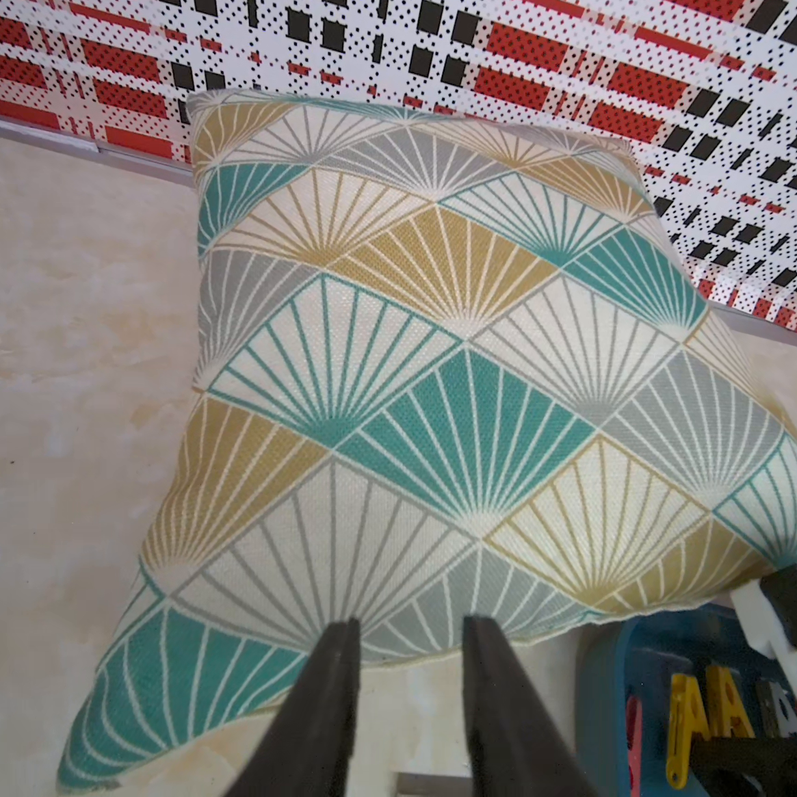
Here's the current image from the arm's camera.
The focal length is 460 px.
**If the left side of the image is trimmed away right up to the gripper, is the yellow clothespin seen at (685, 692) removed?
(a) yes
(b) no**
b

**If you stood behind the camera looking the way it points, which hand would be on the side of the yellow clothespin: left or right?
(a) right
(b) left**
a

